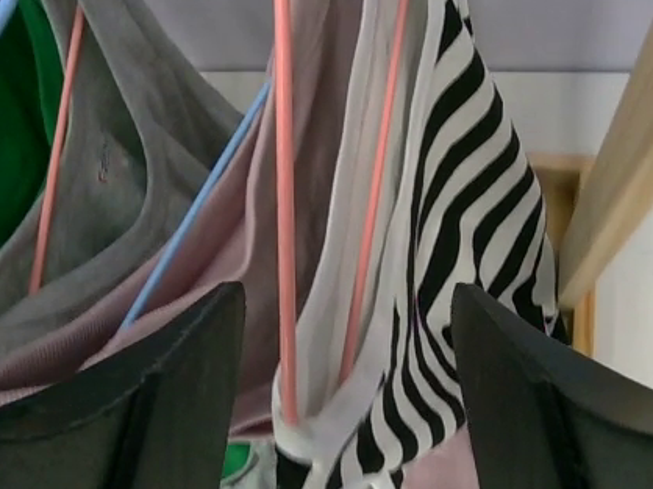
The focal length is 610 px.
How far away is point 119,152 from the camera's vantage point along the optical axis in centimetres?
33.8

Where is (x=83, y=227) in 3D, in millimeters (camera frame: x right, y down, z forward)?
(-118, -9, 301)

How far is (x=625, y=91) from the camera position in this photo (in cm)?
24.6

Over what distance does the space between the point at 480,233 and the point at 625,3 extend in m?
0.304

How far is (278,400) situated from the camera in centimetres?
18.9

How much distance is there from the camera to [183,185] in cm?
37.4

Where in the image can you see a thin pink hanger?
(377, 167)

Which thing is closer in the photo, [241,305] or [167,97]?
[241,305]

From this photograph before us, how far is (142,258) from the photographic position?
1.064 ft

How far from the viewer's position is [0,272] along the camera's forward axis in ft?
0.811

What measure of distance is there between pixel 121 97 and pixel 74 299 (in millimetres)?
122

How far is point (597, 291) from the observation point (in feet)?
1.812

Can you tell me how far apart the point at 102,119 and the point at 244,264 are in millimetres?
134

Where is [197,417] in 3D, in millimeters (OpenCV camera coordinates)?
(-22, 30, 108)

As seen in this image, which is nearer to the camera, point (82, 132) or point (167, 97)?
point (82, 132)

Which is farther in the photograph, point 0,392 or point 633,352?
point 633,352

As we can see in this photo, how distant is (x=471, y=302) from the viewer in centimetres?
12.8

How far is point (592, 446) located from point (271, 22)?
62.8 cm
